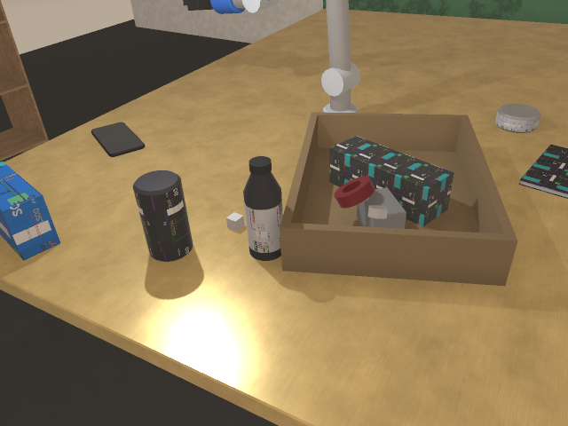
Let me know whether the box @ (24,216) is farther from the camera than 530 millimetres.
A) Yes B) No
A
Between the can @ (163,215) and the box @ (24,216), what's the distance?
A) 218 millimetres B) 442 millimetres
A
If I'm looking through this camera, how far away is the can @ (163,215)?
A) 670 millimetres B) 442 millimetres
A
